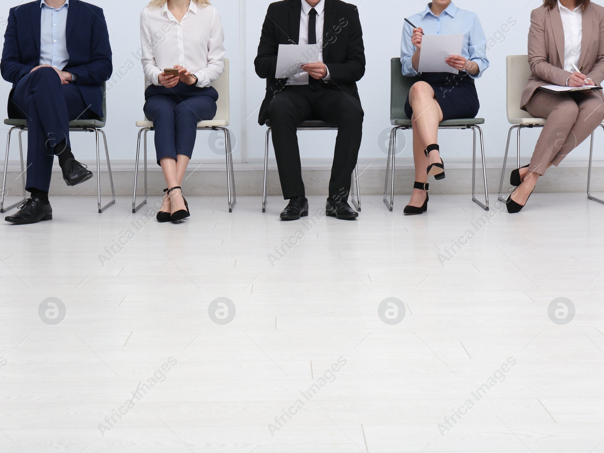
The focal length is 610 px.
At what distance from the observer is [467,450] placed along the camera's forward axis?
93cm

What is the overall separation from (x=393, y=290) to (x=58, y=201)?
251 centimetres

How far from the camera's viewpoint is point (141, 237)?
8.27 ft

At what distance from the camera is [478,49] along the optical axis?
10.4ft

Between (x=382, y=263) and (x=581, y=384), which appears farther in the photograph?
(x=382, y=263)

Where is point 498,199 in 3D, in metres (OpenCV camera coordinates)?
(1.13, -0.16, 3.49)

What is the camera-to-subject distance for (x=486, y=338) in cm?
136

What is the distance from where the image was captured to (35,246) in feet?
7.67

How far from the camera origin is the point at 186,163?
3.00m

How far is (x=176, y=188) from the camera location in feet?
9.45

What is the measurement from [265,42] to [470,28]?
3.54 feet

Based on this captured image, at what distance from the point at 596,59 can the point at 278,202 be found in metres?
1.89

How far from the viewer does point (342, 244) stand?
236 cm

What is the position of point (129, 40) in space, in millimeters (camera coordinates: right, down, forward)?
(-1091, -1175, 3865)

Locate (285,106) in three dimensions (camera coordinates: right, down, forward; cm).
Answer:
(-8, -58, 296)

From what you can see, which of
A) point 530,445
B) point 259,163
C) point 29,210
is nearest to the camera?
point 530,445

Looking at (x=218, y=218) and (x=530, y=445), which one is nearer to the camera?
(x=530, y=445)

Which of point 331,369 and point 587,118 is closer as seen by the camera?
point 331,369

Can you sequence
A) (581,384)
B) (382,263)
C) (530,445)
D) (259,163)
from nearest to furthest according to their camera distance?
1. (530,445)
2. (581,384)
3. (382,263)
4. (259,163)

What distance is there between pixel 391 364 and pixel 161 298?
28.5 inches

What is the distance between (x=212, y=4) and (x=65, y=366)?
10.2 ft

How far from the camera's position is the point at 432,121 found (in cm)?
297

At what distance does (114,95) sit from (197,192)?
0.84m
